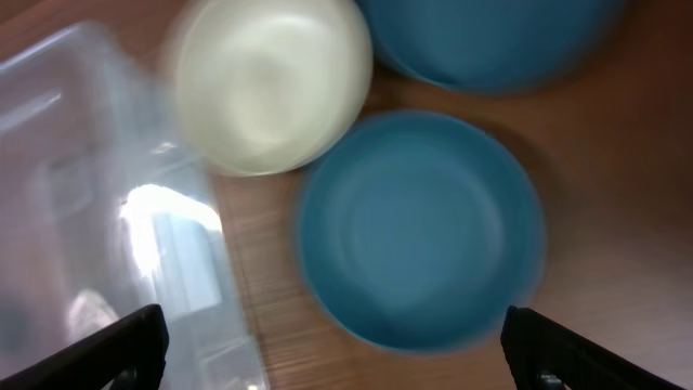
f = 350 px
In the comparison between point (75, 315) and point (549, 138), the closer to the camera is point (549, 138).
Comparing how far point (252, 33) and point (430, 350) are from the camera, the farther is point (252, 33).
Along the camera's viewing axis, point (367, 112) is 36 centimetres out.
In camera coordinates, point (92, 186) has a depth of 43 centimetres.
